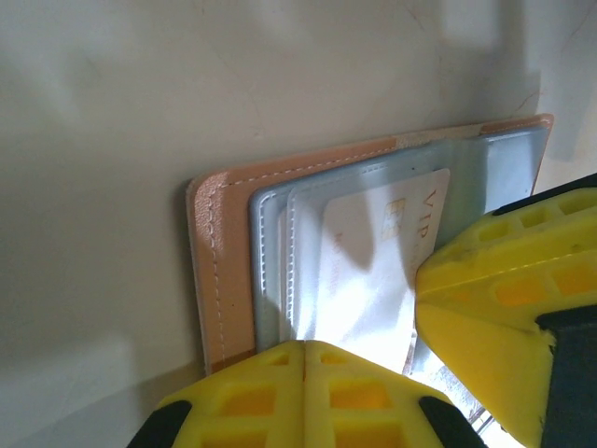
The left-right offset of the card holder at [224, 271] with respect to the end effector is 0.7 inches to the left.
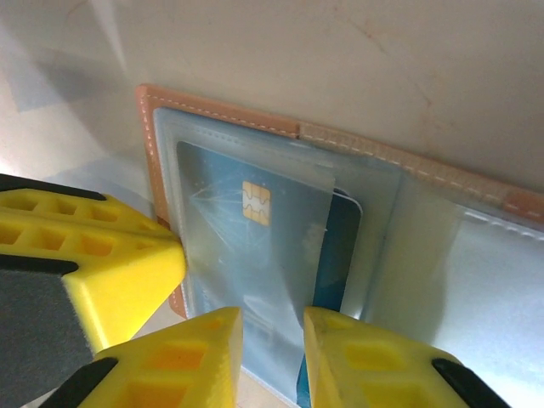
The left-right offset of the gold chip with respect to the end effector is 0.2 inches to the left.
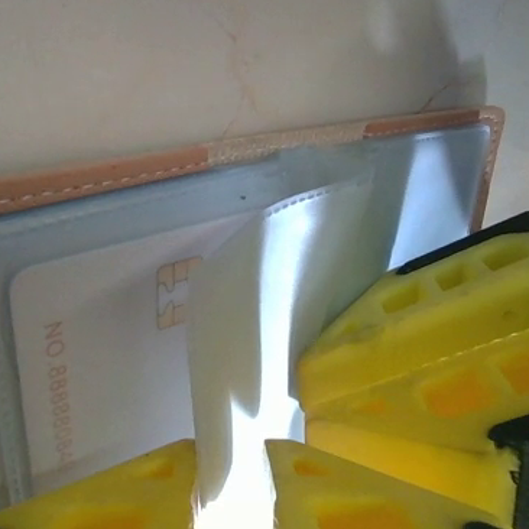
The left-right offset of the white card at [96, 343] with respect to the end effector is 0.9 inches to the left.
